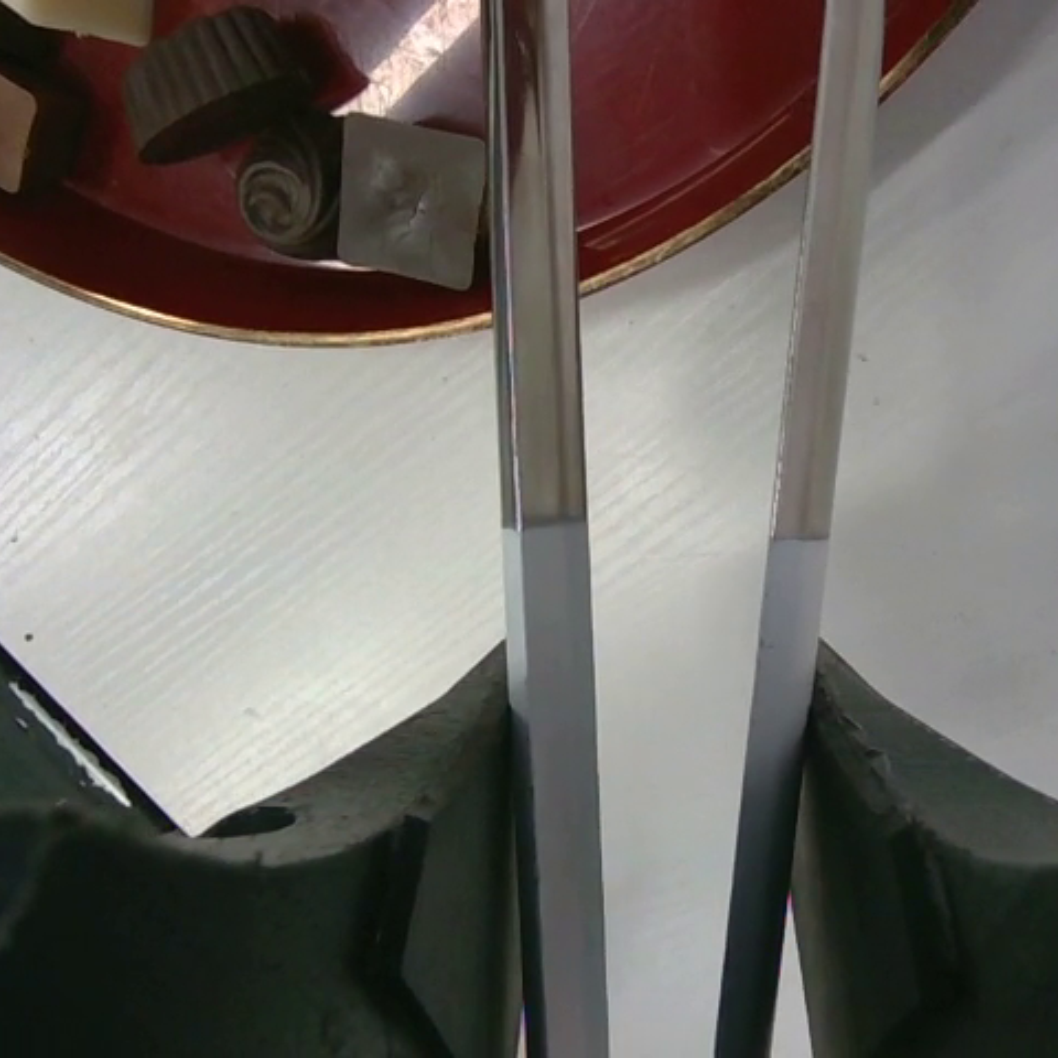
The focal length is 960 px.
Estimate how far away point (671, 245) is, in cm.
16.1
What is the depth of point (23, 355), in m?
0.225
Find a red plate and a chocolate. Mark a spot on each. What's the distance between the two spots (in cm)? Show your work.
Red plate: at (693, 67), depth ~ 16.9 cm
Chocolate: at (219, 82), depth ~ 16.5 cm
Gap across the image ~ 8.3 cm
Depth gap = 16.9 - 16.5 = 0.4 cm
Distance = sqrt(gap across the image**2 + depth gap**2) = sqrt(8.3**2 + 0.4**2) = 8.3 cm
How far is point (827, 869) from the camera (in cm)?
9.4
